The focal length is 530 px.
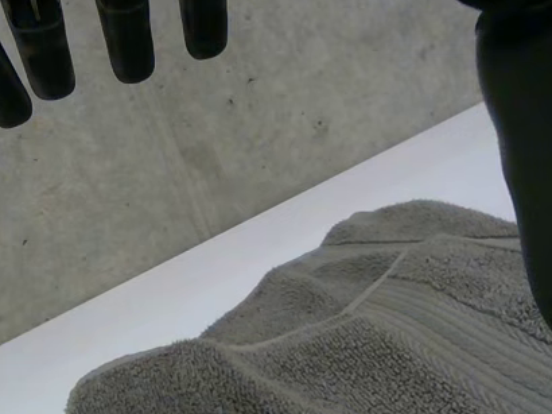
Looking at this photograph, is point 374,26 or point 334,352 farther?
point 374,26

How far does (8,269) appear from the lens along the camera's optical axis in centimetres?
59.0

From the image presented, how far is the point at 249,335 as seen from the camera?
0.365 m

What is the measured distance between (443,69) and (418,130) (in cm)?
10.0

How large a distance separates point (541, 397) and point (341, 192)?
0.480 meters

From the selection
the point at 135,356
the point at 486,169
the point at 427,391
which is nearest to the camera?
the point at 427,391

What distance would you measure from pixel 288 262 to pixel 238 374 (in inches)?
7.77

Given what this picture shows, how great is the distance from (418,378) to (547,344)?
0.054m

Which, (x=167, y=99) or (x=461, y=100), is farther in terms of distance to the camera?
(x=461, y=100)

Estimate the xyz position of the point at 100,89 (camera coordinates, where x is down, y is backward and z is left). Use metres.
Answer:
(-0.140, -0.622, 0.209)

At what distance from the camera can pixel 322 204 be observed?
65.4 cm

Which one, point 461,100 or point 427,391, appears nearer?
point 427,391

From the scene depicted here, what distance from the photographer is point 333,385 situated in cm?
26.7

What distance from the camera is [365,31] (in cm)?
78.1

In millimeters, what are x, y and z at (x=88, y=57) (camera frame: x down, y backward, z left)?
(-176, -614, 221)

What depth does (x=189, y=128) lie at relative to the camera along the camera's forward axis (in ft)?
2.220

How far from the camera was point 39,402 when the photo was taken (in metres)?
0.400

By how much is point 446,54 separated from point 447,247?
1.965 ft

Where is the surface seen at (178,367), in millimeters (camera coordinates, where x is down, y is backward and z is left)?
(93, -296, 56)

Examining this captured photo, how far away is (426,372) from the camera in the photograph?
24.1 cm

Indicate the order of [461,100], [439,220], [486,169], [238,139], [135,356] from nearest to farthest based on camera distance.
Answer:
[135,356], [439,220], [486,169], [238,139], [461,100]

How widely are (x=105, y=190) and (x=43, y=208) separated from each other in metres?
0.076

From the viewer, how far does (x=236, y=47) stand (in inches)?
27.38
